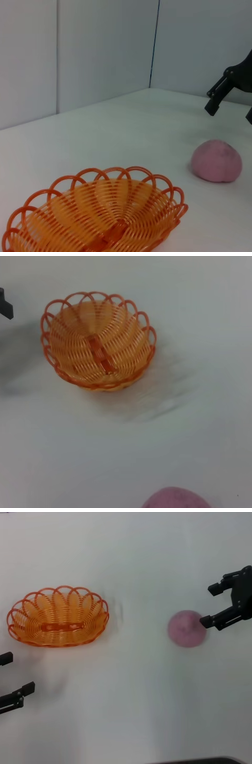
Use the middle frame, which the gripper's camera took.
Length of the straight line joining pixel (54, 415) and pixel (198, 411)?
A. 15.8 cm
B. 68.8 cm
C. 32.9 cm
A.
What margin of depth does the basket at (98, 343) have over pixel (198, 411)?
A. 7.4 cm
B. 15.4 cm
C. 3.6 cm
A.
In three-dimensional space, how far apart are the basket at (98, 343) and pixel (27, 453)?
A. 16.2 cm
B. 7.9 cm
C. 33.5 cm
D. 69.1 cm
A.
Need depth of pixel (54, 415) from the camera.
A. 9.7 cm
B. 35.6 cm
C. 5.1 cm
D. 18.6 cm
B.
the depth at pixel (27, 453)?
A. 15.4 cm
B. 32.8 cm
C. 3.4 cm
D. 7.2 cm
B.
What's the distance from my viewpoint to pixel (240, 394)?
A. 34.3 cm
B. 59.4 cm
A.
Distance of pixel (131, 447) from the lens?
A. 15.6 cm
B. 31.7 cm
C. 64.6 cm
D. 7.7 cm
B.
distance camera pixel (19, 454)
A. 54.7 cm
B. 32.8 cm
B.
